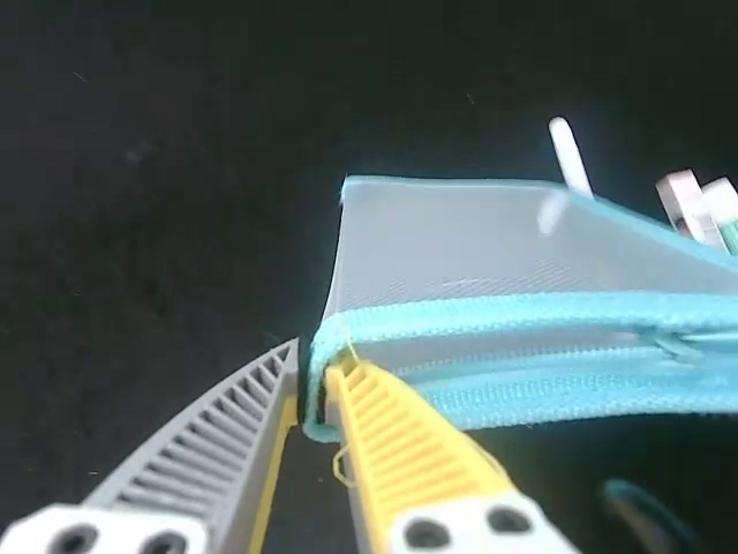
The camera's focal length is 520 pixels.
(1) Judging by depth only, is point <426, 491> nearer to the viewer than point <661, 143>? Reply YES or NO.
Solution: YES
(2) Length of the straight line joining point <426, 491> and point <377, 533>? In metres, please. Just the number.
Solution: 0.012
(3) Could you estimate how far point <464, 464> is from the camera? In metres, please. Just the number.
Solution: 0.088
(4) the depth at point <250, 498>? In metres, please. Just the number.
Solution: 0.089
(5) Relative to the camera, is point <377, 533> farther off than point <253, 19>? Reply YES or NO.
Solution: NO
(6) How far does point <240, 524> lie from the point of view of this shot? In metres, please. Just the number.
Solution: 0.082
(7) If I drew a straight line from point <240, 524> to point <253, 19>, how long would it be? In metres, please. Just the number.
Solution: 0.391
